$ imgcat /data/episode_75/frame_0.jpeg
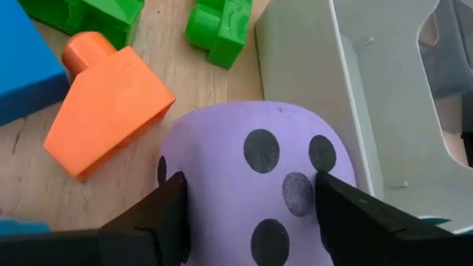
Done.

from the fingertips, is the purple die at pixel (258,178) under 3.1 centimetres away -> yes
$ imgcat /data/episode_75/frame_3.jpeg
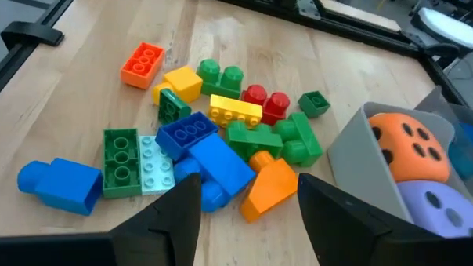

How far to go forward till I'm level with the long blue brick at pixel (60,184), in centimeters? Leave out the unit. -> 7.7
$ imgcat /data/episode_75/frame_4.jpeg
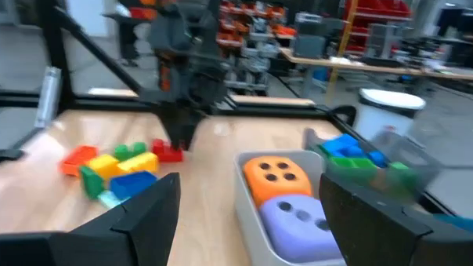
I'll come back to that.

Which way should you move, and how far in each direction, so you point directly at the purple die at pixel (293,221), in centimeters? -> right 5.7 / down 11.3
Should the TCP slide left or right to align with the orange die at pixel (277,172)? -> right
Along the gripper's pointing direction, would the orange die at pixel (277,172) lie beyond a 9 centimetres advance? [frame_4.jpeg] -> yes
